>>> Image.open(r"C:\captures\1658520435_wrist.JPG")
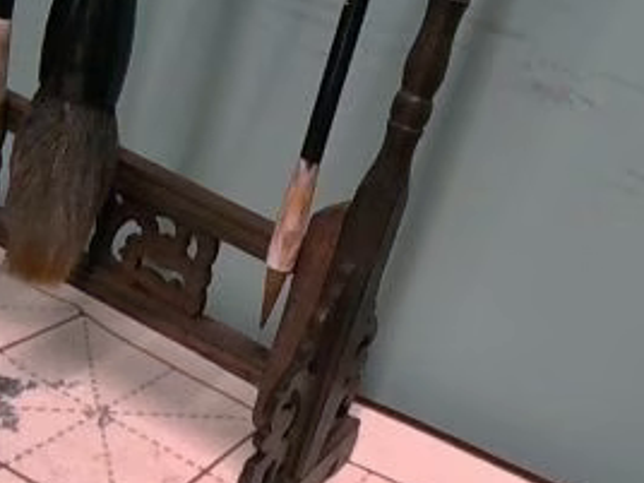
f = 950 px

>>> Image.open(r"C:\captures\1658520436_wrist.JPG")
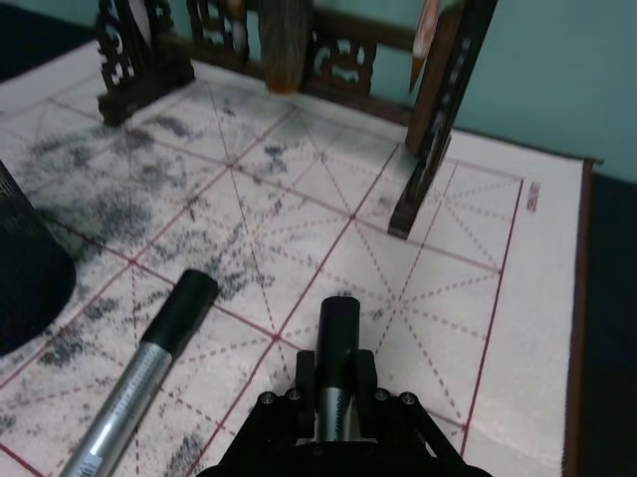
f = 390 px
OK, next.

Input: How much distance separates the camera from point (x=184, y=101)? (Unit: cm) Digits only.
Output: 34.8
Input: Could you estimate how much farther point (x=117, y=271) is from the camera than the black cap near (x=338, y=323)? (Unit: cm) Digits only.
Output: 5.7
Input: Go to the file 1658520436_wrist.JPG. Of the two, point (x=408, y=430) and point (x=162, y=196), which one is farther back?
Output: point (x=162, y=196)
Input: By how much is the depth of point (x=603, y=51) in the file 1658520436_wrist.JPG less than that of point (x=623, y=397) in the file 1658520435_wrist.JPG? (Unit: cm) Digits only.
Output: 12.4
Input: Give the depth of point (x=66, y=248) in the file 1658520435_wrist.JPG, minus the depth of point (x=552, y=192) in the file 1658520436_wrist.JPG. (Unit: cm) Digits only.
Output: 5.3
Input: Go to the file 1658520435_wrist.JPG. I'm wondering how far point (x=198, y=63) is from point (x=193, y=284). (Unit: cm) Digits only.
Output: 13.8
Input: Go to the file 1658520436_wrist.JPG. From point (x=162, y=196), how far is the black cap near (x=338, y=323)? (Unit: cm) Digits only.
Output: 16.5
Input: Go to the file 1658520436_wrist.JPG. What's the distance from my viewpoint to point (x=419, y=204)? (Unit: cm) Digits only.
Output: 24.7
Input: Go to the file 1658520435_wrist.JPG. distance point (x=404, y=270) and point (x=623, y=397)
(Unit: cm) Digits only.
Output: 11.2
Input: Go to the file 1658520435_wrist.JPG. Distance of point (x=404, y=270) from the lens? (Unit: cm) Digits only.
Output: 42.5
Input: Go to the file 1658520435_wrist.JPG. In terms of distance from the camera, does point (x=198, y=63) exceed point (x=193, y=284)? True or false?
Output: True
